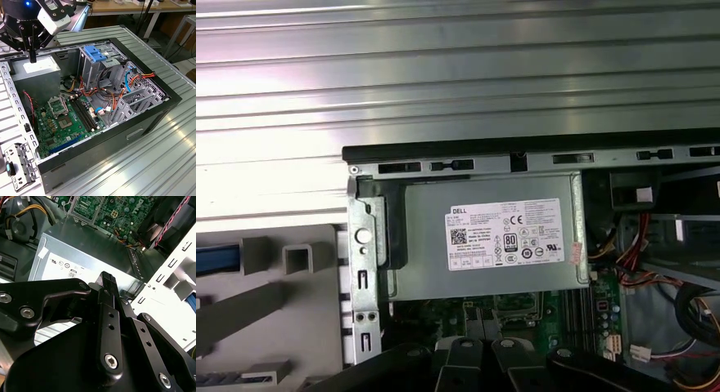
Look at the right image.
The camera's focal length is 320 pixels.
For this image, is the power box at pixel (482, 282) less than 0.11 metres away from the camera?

No

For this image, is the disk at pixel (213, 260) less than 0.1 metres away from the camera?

No

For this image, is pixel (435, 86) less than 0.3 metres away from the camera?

No

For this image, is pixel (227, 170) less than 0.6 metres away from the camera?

Yes

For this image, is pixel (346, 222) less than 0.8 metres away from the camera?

Yes

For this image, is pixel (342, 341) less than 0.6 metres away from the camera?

Yes

